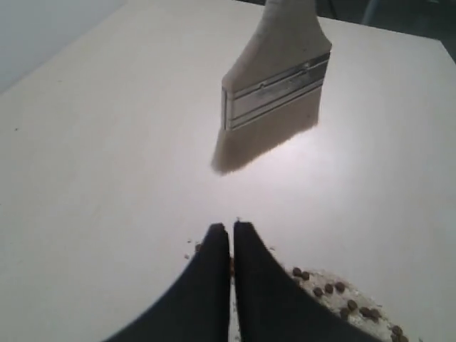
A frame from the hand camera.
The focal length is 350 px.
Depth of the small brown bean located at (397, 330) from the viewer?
0.288m.
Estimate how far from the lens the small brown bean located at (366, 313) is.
0.295m.
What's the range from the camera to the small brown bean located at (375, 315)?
0.296m.
